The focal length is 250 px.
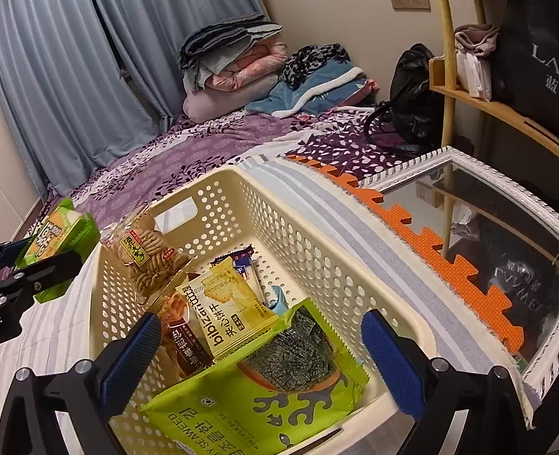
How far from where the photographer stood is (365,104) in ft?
3.229

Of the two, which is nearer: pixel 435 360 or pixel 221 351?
pixel 435 360

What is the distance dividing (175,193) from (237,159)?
55.5 centimetres

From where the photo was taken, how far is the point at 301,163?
500 millimetres

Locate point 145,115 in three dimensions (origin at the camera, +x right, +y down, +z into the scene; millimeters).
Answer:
(-779, -683, 1231)

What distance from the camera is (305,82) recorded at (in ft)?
3.296

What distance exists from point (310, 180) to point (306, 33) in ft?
4.023

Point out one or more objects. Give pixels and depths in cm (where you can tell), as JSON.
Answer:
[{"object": "green salty seaweed bag", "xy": [262, 405], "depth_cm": 12.4}, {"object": "white-framed mirror", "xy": [506, 234]}, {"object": "yellow biscuit pack", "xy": [222, 303], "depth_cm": 18.0}]

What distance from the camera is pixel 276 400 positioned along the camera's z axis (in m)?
0.125

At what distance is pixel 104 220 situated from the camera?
0.737 metres

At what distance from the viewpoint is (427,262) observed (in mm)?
243

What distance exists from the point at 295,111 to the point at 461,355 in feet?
3.423

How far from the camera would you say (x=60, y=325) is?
29.3 cm

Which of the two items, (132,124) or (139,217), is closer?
(139,217)

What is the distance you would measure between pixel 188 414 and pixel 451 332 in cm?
22.5

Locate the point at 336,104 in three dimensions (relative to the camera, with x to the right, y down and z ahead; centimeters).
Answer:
(25.2, -52.8, 96.6)

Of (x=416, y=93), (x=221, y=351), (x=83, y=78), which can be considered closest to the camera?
(x=221, y=351)

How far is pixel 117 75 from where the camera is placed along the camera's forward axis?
101.2cm
